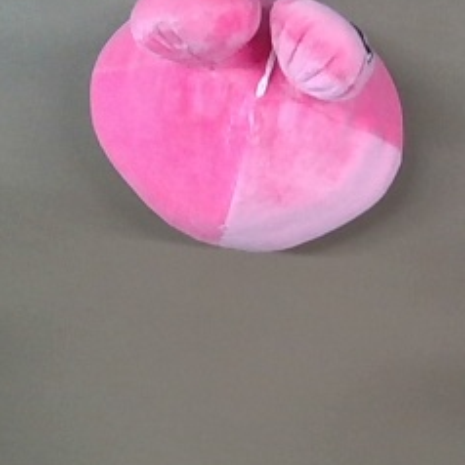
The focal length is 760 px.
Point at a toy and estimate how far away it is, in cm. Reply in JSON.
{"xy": [249, 139], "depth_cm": 37.5}
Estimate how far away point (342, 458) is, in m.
0.58
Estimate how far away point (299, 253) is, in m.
0.54
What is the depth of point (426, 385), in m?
0.56
